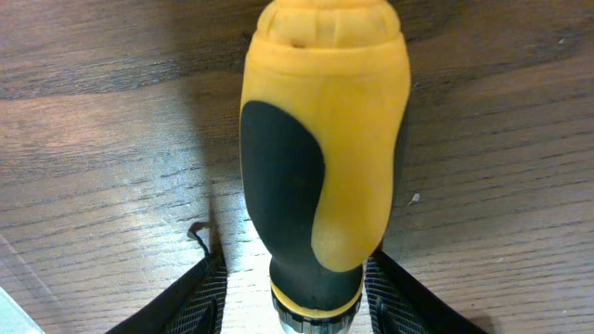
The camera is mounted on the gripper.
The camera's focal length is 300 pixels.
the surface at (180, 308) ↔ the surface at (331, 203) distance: 4 centimetres
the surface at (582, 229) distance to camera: 9 centimetres
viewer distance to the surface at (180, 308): 6 centimetres
